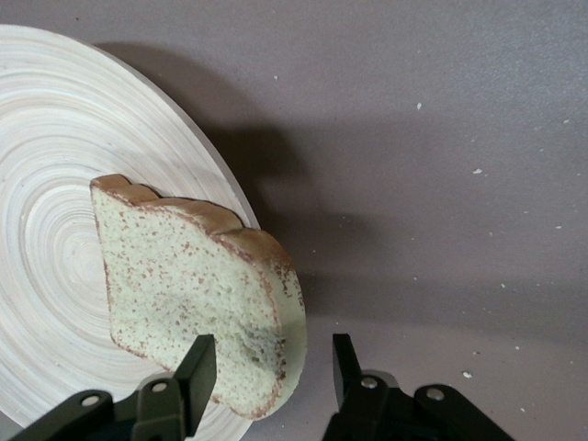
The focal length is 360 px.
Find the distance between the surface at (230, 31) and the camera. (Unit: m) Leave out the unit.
0.191
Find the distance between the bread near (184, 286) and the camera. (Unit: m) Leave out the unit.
0.178
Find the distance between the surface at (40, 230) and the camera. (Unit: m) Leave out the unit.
0.260
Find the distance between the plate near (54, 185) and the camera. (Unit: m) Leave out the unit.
0.241
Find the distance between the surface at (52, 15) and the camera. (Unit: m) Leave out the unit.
0.220
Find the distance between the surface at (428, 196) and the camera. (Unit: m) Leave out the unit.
0.185
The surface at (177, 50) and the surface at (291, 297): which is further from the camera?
surface at (177, 50)
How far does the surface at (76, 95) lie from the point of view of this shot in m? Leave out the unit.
0.192
